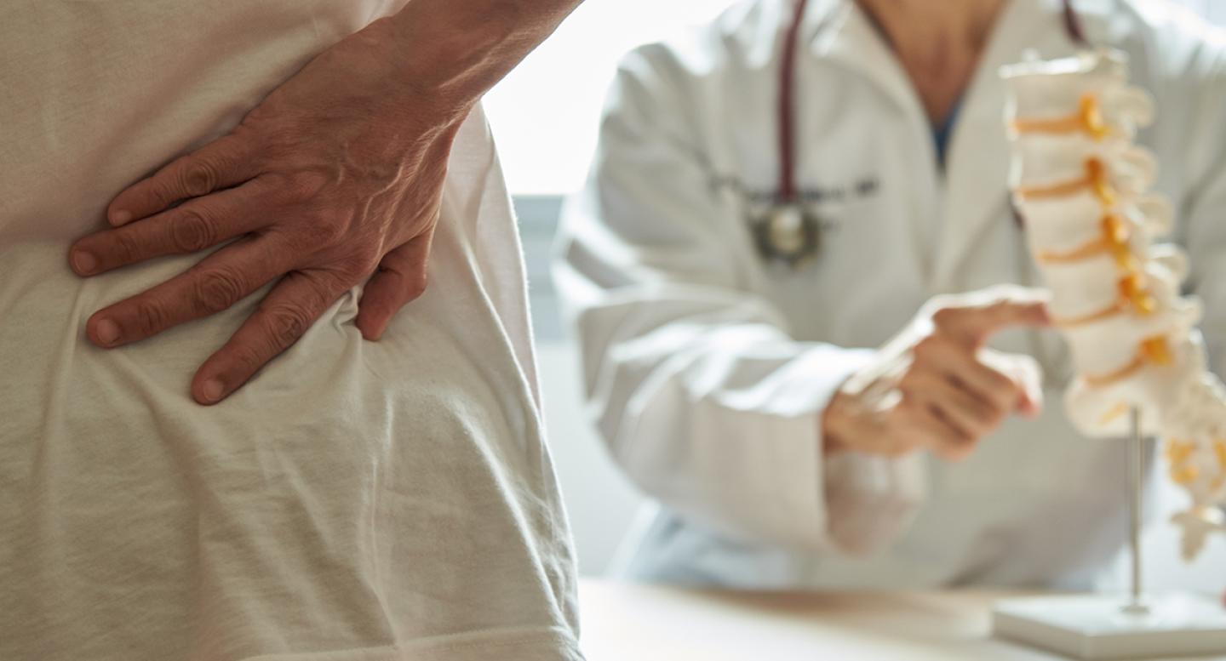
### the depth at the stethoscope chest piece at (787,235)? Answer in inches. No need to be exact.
66 in.

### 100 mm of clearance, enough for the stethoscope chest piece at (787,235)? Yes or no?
Yes.

